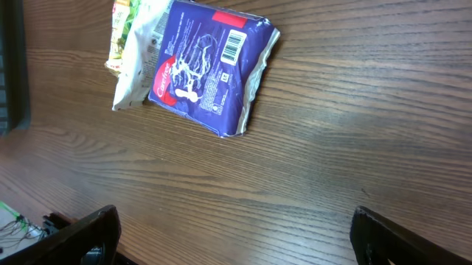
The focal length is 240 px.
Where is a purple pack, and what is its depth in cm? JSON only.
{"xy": [218, 41], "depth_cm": 24.4}
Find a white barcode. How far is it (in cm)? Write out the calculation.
Location: (237, 37)
Edges: (227, 63), (238, 31)
Apparent size = √((238 - 227)² + (63 - 31)²) = 34 px
Actual size ≈ 3.2 cm
Depth = focal length × actual size / apparent size = 240 × 3.2 / 34 = 22.6 cm
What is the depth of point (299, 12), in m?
0.261
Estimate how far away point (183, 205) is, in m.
0.364
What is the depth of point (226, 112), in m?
0.252
